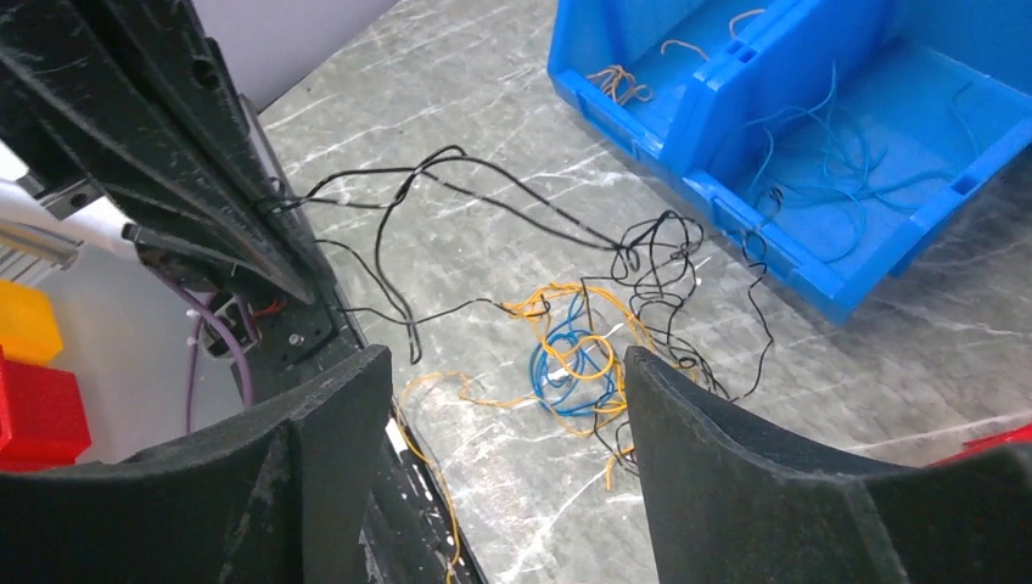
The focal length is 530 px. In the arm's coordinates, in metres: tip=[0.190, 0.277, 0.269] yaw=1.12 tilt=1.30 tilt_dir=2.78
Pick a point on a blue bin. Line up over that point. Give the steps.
Blue bin: at (840, 201)
Where the gripper would land: (636, 457)
Error right in the image ~ 0.165 m
Error up in the image ~ 0.173 m
Image right, in the arm's axes = (cos(yaw), sin(yaw)) = (cos(1.12), sin(1.12)) = (0.436, 0.900)
Image up, in the arm's axes = (-sin(yaw), cos(yaw)) = (-0.900, 0.436)
Move = error right * image right + error up * image up = 0.165 * (0.436, 0.900) + 0.173 * (-0.900, 0.436) = (-0.084, 0.224) m
Goal = tip + move = (0.190, 0.277) + (-0.084, 0.224) = (0.106, 0.501) m
Distance to move = sqrt((-0.084)**2 + 0.224**2) = 0.239 m
Lined up before the move (within 0.02 m)? 0.239 >= 0.02, so no
